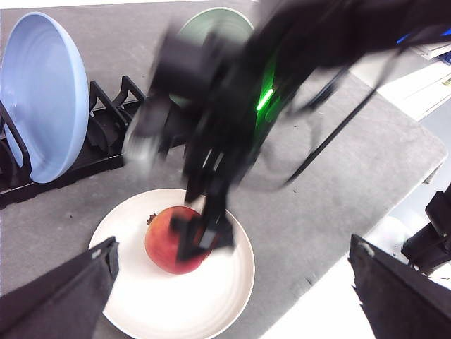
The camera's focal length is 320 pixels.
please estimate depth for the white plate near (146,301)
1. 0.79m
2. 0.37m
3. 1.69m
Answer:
2. 0.37m
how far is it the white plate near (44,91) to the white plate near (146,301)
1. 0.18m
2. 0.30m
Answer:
2. 0.30m
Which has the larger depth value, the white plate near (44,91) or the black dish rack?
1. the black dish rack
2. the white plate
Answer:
1. the black dish rack
